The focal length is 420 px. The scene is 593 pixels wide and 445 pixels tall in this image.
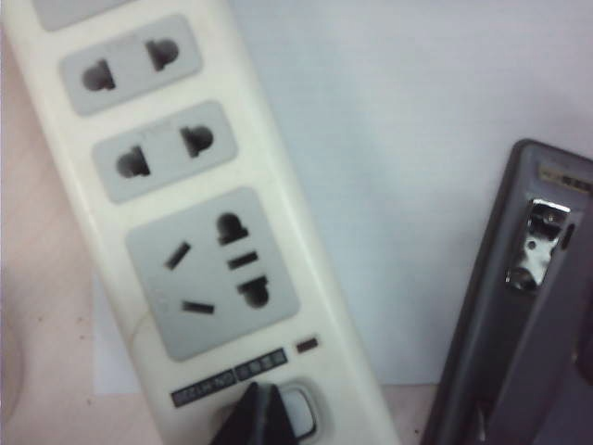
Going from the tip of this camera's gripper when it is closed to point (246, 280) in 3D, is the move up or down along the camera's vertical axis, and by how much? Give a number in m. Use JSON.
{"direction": "up", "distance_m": 0.024}

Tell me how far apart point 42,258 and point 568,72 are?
185 mm

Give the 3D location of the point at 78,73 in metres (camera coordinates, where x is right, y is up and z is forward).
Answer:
(-0.055, 0.037, 0.103)

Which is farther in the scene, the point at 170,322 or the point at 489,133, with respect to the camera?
the point at 489,133

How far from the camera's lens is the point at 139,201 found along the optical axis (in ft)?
0.338

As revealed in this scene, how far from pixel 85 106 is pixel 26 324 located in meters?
0.079

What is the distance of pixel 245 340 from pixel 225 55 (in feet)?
0.232

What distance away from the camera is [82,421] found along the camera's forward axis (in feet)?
0.449

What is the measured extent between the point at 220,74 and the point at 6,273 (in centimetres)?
9.8

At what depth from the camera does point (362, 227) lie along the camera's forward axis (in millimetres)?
140

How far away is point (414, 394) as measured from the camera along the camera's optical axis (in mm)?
140

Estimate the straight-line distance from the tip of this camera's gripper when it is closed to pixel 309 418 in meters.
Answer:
0.017

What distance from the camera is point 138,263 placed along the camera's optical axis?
103 mm

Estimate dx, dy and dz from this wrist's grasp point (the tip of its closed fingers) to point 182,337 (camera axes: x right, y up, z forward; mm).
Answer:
(-20, 10, 8)

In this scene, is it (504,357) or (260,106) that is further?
(504,357)

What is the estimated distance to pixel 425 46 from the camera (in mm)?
142

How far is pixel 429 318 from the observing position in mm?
140

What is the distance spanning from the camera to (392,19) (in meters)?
0.142

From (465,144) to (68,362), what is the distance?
149mm

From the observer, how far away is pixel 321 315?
10.5 centimetres

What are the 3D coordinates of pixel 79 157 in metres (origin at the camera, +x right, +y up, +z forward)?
(-0.055, 0.016, 0.103)

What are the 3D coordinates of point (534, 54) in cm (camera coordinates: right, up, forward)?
(7.8, 5.7, 14.3)

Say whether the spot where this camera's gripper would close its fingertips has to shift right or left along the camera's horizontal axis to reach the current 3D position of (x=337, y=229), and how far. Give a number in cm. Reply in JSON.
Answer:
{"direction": "right", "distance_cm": 2.0}

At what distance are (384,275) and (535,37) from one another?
0.313ft

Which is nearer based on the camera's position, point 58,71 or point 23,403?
point 58,71
